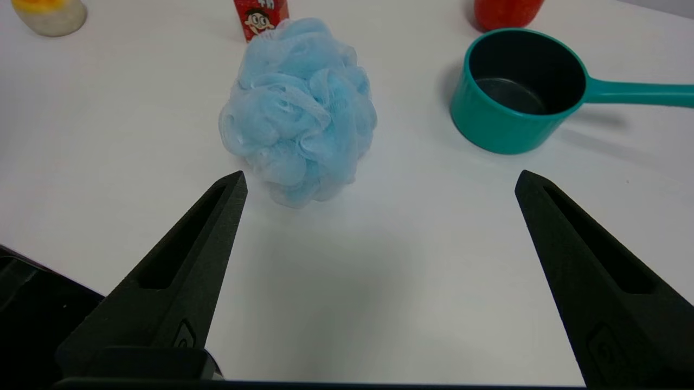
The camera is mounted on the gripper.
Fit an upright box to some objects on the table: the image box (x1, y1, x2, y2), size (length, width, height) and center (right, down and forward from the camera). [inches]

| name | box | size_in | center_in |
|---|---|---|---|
| blue mesh bath sponge | [219, 18, 377, 207] | [4.1, 3.9, 4.6] | [-1.3, -2.2, 11.4] |

